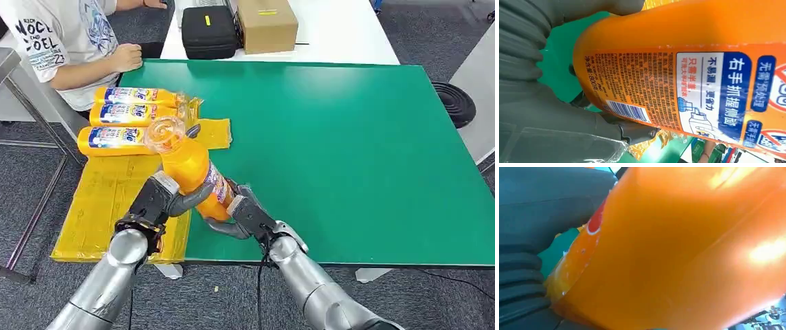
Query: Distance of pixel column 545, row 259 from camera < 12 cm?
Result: no
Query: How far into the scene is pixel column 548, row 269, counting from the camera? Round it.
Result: From where the picture was taken, pixel column 548, row 269 is about 29 cm away.
